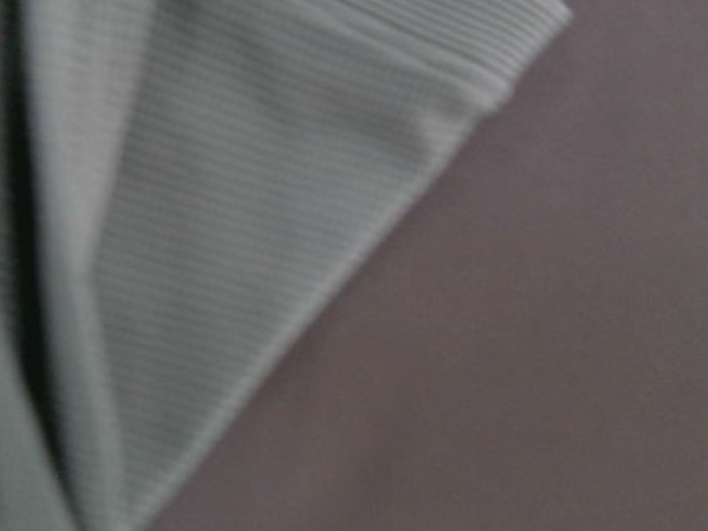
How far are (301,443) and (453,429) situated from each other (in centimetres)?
3.5

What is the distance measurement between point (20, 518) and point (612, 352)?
0.14 metres

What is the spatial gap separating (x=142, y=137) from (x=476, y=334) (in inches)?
3.34

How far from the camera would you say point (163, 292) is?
6.02 inches

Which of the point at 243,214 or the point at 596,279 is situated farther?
the point at 596,279

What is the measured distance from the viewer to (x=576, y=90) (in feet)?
0.55

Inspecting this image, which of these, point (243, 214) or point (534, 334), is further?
point (534, 334)

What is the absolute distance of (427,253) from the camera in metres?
0.17

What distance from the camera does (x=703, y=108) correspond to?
176 millimetres

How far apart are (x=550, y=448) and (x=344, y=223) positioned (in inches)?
2.93

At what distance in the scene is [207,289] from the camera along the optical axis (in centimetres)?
15.5

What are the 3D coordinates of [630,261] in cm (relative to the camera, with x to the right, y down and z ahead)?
(6.4, -0.1, 17.9)

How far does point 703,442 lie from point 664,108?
8.4 cm

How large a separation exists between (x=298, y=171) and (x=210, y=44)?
0.101 ft

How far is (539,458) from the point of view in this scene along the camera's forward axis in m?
0.18

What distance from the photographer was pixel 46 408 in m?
0.15

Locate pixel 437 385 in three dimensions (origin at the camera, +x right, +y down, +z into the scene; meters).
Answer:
(0.019, 0.027, 0.173)

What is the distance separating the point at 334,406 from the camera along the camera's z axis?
16.8 centimetres

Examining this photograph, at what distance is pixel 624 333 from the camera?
18.1cm

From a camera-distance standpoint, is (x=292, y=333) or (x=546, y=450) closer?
(x=292, y=333)

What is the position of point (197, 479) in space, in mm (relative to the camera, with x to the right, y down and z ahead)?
(-34, 46, 162)
